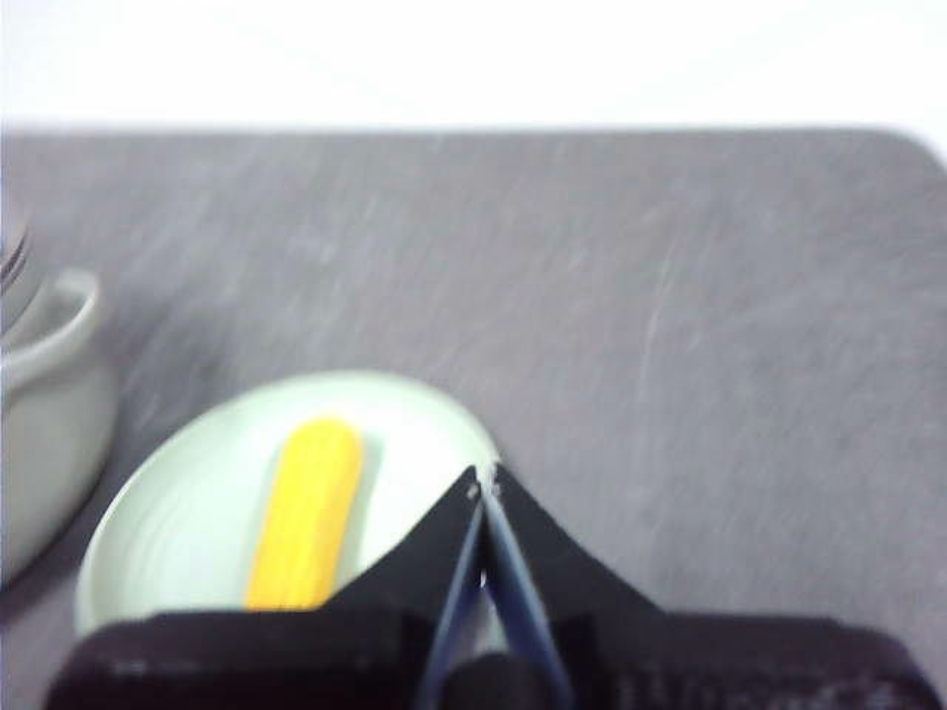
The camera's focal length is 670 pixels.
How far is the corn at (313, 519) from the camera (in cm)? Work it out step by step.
Actual size ≈ 3.8 cm
Endpoints: (268, 508), (346, 527)
Apparent size = √((346 - 268)² + (527 - 508)²) = 80 px
Depth = focal length × actual size / apparent size = 670 × 3.8 / 80 = 31.8 cm
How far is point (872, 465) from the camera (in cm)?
36.8
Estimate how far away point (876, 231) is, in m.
0.561
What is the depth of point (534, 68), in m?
0.730
